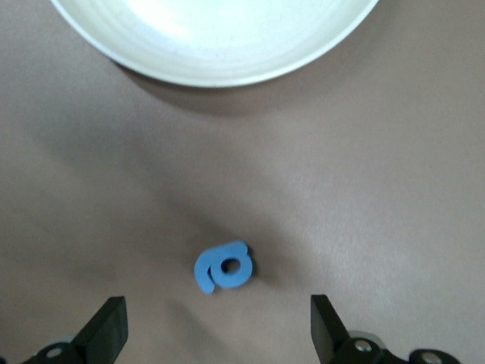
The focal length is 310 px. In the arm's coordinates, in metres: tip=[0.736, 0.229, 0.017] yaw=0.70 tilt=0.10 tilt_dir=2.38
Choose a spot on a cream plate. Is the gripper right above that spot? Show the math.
Cream plate: pixel (213, 35)
Going straight down, the gripper lands at: (220, 290)
Gap right in the picture ≈ -0.002 m
Gap up in the picture ≈ 0.143 m
Picture right, in the arm's axes = (cos(yaw), sin(yaw)) = (cos(0.70), sin(0.70)) = (0.765, 0.644)
Picture up, in the arm's axes = (-sin(yaw), cos(yaw)) = (-0.644, 0.765)
Move = gap right · picture right + gap up · picture up = -0.002 · (0.765, 0.644) + 0.143 · (-0.644, 0.765) = (-0.094, 0.108) m
Target = tip + move = (0.736, 0.229) + (-0.094, 0.108) = (0.642, 0.337) m
Distance to move = √((-0.094)² + 0.108²) = 0.143 m
Lined up (within 0.02 m)? 0.143 ≥ 0.02, so no
